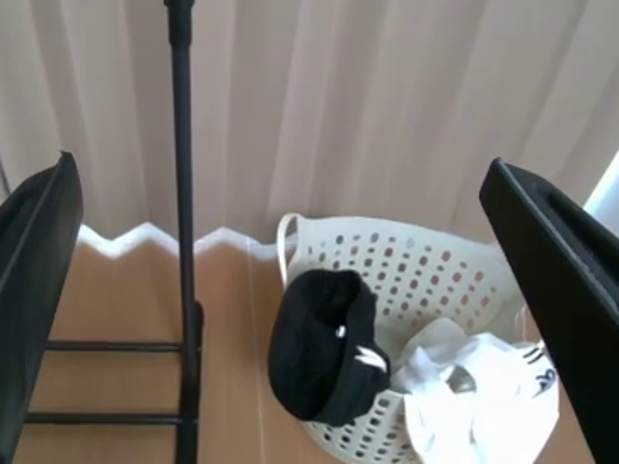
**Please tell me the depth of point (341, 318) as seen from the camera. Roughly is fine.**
around 35 inches

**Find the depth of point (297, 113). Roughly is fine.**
around 47 inches

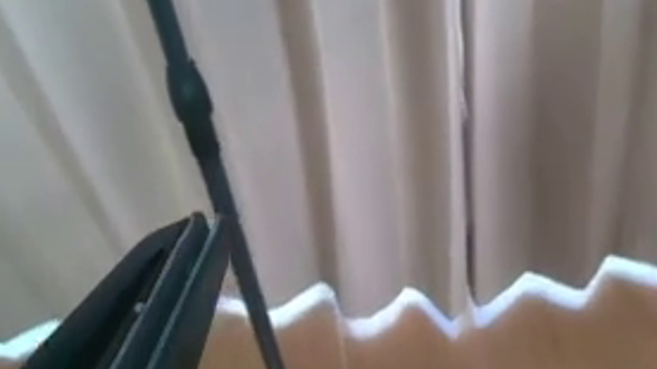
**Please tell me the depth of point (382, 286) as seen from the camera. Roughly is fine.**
around 57 inches

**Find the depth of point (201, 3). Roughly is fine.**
around 42 inches

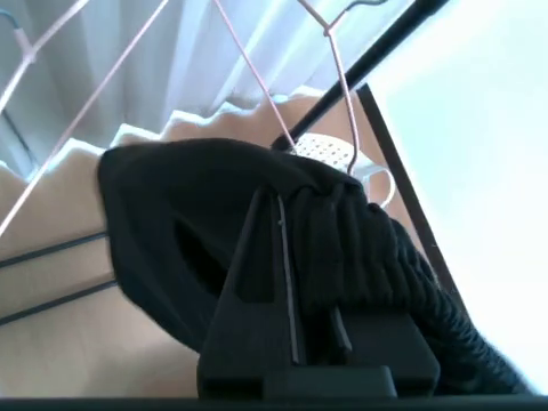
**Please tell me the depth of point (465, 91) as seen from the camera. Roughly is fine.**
around 54 inches

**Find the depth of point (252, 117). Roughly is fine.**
around 62 inches

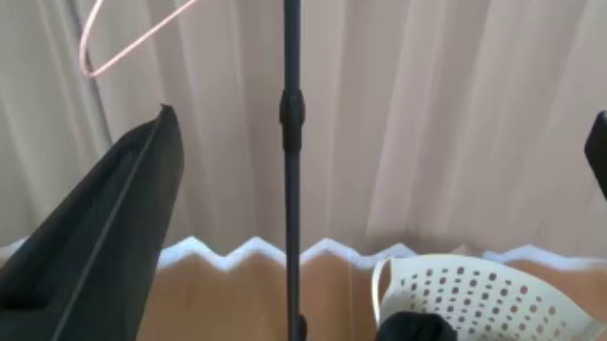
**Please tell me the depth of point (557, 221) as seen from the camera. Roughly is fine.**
around 59 inches

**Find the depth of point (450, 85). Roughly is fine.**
around 47 inches

